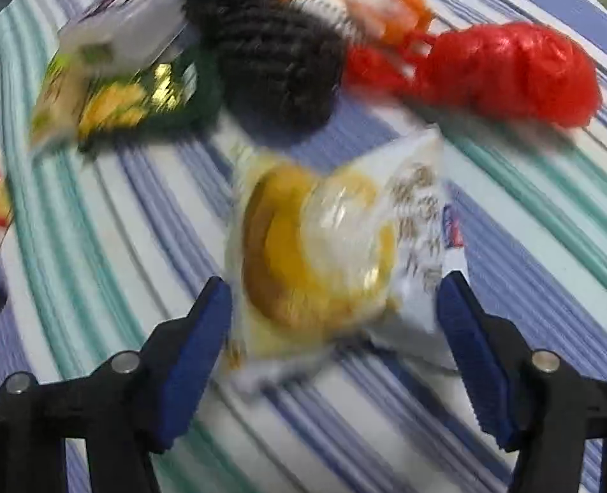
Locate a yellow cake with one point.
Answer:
(332, 253)

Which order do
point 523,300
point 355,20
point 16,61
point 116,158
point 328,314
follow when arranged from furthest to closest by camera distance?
point 16,61
point 116,158
point 355,20
point 523,300
point 328,314

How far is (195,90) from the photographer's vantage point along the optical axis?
0.173m

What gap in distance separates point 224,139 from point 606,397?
0.582ft

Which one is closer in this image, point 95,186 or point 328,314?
point 328,314

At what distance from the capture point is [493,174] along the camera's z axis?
15.5 centimetres

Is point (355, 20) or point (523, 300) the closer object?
point (523, 300)

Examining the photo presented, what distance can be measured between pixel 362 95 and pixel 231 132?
2.57 inches

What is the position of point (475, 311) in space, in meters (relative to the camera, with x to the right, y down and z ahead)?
(0.043, 0.017, 0.092)

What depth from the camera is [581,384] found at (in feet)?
0.210

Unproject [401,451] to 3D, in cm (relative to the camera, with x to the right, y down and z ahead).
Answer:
(3.3, 7.5, 12.5)

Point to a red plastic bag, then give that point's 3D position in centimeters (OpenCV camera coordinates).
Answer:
[498, 75], at (7.8, -6.7, 13.3)

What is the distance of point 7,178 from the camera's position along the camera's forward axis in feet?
0.632

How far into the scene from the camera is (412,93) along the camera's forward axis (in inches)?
6.64

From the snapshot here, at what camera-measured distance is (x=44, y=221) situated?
178mm

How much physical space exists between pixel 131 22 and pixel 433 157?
0.526ft

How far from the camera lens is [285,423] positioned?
134 mm

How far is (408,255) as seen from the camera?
0.118 meters

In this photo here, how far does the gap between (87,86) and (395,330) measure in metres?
0.203
